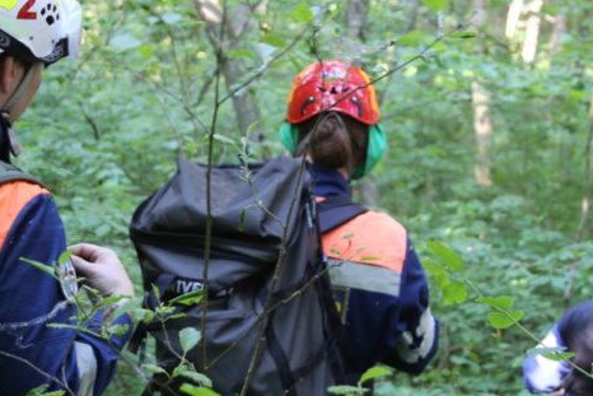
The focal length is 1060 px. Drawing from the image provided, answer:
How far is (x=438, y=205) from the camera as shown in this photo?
32.5 feet

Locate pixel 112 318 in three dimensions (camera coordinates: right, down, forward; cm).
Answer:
(-40, 26, 232)

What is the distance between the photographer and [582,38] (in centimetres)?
1039

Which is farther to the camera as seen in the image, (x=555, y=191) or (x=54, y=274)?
(x=555, y=191)

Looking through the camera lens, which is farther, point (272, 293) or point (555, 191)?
point (555, 191)

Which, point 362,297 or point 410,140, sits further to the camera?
point 410,140

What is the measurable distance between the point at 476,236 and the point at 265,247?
18.5ft

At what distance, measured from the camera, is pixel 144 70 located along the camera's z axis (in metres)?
5.99

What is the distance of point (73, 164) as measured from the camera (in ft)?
23.7

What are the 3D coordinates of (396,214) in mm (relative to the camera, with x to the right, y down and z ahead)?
(1007, 167, 10650)

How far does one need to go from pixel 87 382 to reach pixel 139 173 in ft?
21.6

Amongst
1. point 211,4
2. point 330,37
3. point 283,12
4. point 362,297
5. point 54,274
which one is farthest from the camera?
point 283,12

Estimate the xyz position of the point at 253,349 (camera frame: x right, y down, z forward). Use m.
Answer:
(-0.12, 0.43, 3.00)

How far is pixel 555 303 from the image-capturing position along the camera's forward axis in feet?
24.7

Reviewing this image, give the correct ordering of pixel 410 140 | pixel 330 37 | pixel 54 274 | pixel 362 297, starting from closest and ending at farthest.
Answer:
pixel 54 274
pixel 330 37
pixel 362 297
pixel 410 140

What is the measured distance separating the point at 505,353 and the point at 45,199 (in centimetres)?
529

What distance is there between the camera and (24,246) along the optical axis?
2267 millimetres

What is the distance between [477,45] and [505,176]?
2772 millimetres

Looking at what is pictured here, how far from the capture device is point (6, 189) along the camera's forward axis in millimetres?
2330

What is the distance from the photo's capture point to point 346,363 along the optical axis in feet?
10.8

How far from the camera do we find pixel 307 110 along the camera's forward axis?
11.9 ft

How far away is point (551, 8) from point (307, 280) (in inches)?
416

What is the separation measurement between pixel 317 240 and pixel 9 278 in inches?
42.9
